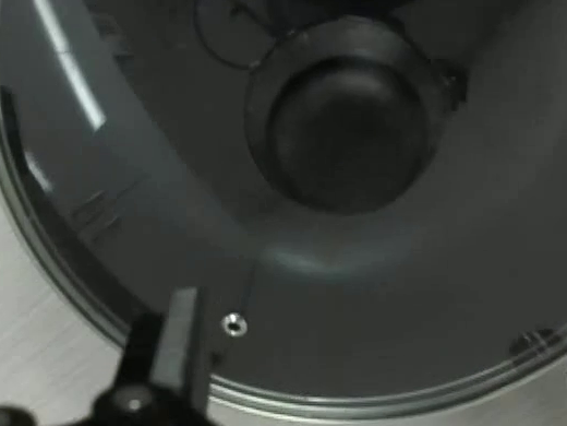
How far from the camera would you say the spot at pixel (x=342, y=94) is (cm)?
20.9 centimetres.
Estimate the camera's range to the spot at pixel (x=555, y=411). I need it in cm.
43.7 centimetres.
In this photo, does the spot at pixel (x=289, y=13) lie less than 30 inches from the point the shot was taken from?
Yep.
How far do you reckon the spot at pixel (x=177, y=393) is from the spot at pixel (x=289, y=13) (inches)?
10.7 inches.
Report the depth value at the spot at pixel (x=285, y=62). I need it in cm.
21.9 centimetres.
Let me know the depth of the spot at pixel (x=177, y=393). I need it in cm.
11.8 centimetres.
